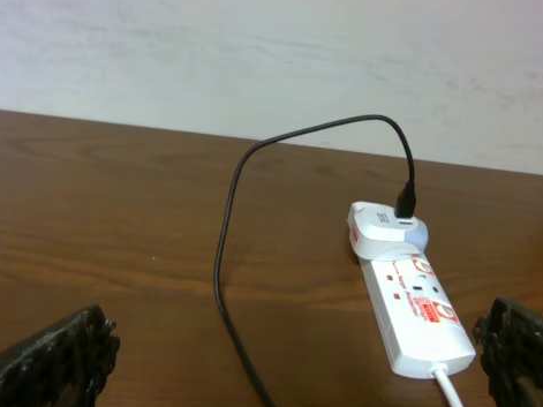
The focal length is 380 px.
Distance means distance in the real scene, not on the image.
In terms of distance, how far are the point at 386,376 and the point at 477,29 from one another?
1.679ft

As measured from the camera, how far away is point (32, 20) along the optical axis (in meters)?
0.530

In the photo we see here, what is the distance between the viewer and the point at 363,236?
1.115 ft

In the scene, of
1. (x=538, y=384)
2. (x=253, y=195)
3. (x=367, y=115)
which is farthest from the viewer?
(x=367, y=115)

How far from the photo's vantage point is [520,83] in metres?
0.569

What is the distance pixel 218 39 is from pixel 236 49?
29 mm

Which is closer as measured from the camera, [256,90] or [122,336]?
[122,336]

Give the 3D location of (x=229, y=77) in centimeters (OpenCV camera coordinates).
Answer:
(-6.2, -19.0, 56.9)

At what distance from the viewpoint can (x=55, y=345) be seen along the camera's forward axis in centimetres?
7.8

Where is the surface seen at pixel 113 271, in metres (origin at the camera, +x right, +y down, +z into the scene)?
(-0.138, 0.060, 0.334)

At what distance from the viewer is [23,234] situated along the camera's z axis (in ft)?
1.192

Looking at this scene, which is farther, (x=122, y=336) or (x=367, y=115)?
(x=367, y=115)

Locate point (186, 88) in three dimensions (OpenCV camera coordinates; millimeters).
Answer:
(-130, -177, 578)

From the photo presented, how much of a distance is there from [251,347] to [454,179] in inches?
17.67

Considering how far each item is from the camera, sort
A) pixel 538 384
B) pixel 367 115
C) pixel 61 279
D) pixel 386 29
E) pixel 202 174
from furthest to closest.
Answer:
pixel 367 115 > pixel 386 29 > pixel 202 174 > pixel 61 279 > pixel 538 384

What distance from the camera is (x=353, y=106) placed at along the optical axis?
0.591 meters

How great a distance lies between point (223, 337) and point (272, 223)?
160mm

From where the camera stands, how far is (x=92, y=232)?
0.376 meters

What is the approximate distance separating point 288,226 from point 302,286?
93 millimetres

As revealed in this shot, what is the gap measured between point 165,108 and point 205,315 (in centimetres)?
39.4

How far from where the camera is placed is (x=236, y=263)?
0.358 meters

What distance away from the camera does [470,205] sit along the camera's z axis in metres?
0.507
